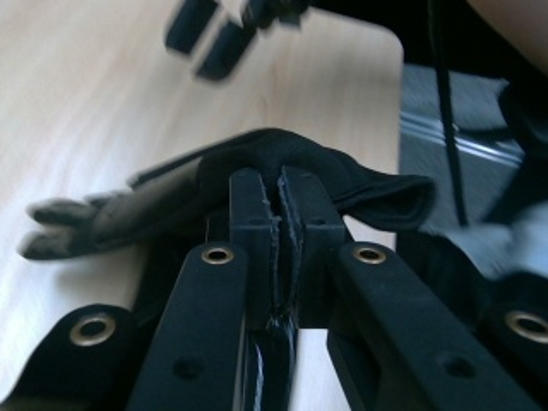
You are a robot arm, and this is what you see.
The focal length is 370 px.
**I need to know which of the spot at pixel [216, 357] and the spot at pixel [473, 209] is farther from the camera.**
Comparing how far the spot at pixel [216, 357] and the spot at pixel [473, 209] are from the camera, the farther is the spot at pixel [473, 209].

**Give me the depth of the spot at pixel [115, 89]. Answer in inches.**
The spot at pixel [115, 89] appears at a camera distance of 11.7 inches.

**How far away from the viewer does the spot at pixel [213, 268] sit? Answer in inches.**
The photo places the spot at pixel [213, 268] at a depth of 2.8 inches.

